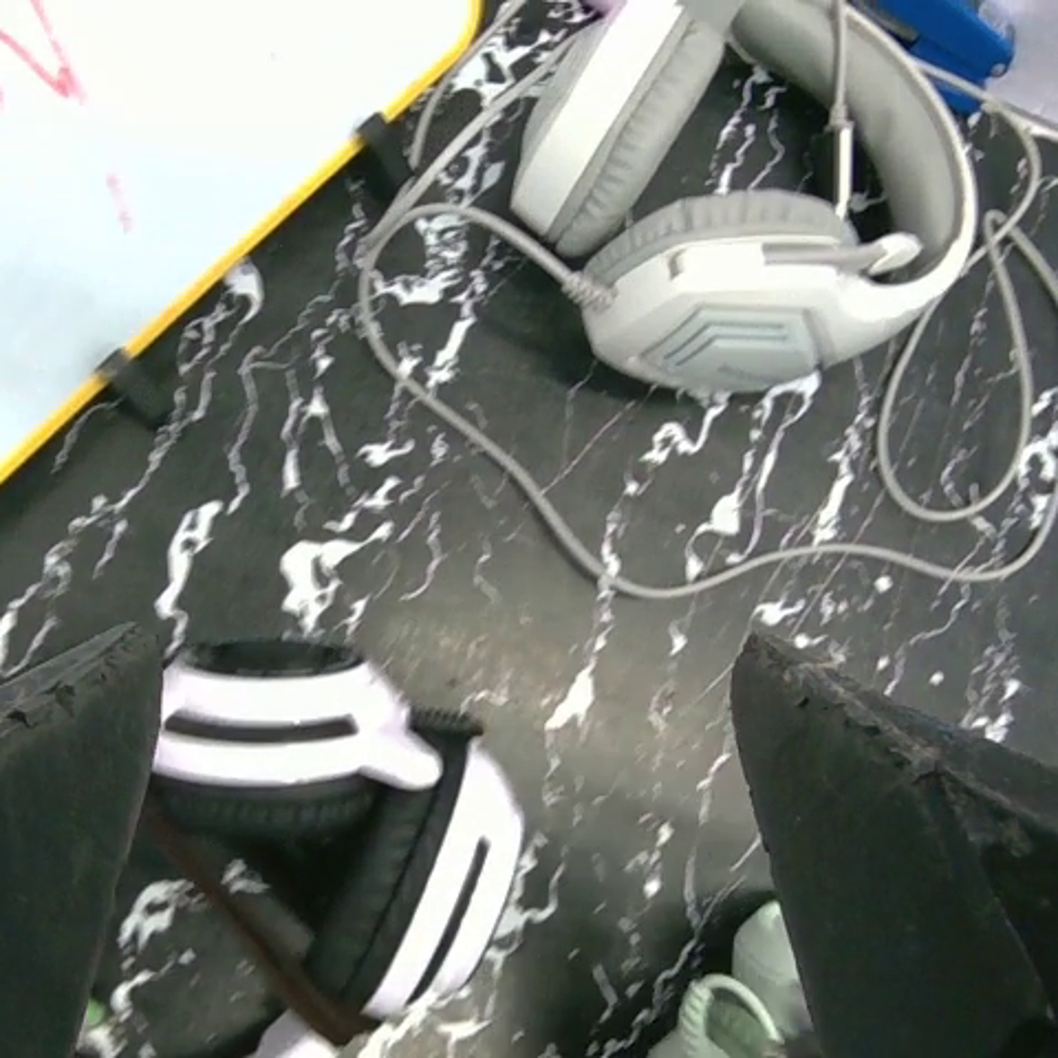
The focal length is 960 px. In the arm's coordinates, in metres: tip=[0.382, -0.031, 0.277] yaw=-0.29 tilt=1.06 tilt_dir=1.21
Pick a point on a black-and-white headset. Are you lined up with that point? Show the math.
Black-and-white headset: pixel (298, 754)
Going straight down, the gripper lands at: (377, 684)
Offset right in the image ≈ -0.026 m
Offset up in the image ≈ -0.024 m
Image right, in the arm's axes = (cos(yaw), sin(yaw)) = (cos(-0.29), sin(-0.29)) = (0.958, -0.286)
Image up, in the arm's axes = (-sin(yaw), cos(yaw)) = (0.286, 0.958)
Move = offset right * image right + offset up * image up = -0.026 * (0.958, -0.286) + (-0.024) * (0.286, 0.958) = (-0.032, -0.016) m
New position = tip + move = (0.382, -0.031) + (-0.032, -0.016) = (0.350, -0.047) m
Distance to move = sqrt((-0.032)^2 + (-0.016)^2) = 0.036 m
Lined up (within 0.02 m)? 0.036 >= 0.02, so no
